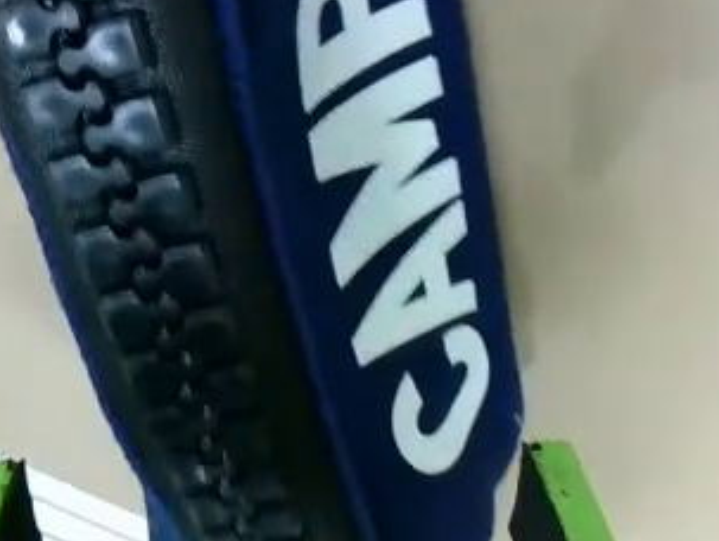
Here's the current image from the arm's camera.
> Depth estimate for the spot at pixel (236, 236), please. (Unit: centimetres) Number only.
8.7
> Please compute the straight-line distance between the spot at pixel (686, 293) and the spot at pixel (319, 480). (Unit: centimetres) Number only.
12.2
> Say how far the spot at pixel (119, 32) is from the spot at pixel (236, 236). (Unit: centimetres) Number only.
2.4
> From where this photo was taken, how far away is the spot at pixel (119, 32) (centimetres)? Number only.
7.7
